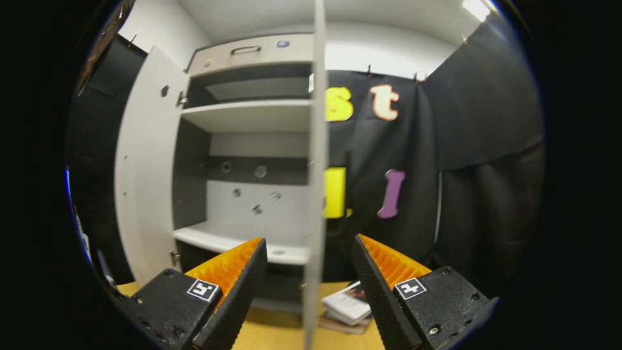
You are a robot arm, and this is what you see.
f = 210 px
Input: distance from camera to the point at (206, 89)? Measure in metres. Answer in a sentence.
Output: From the look of it, the point at (206, 89) is 0.670 m from the camera.
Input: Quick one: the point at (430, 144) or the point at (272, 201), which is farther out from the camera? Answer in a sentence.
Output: Between the point at (272, 201) and the point at (430, 144), the object deeper in the scene is the point at (430, 144).
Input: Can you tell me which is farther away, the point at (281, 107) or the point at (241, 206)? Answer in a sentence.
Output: Of the point at (281, 107) and the point at (241, 206), the camera is farther from the point at (241, 206).
